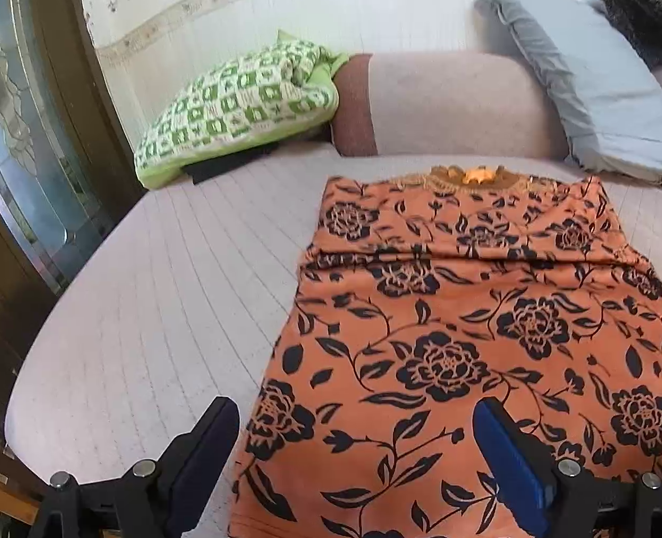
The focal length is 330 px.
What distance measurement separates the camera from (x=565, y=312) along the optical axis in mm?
263

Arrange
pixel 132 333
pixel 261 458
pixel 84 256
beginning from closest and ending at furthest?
pixel 261 458, pixel 132 333, pixel 84 256

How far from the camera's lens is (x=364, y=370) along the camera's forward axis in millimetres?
266

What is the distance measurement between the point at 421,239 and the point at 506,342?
0.162m

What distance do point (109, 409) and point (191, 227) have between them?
0.365 meters

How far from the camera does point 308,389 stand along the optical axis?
25.9 cm

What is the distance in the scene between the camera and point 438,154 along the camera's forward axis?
25.58 inches

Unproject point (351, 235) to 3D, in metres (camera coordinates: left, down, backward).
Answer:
(-0.025, -0.041, -0.404)

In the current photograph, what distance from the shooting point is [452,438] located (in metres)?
0.193

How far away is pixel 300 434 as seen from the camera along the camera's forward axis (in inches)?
8.89

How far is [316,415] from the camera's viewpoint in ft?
0.783

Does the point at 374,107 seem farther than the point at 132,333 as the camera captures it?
Yes

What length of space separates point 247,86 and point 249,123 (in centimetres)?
7.9

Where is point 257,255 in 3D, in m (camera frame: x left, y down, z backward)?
(0.100, -0.020, -0.444)

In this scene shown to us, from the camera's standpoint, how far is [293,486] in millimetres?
191

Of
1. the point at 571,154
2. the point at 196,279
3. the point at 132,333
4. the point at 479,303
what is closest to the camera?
the point at 479,303

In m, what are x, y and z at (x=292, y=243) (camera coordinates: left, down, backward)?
(0.053, -0.035, -0.449)

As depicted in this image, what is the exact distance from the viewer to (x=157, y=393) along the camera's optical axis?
289 mm

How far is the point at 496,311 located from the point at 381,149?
0.500 metres

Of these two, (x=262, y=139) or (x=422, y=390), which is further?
(x=262, y=139)

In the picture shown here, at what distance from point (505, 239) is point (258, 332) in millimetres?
293

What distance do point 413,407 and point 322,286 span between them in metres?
0.163

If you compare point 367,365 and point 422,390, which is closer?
point 422,390
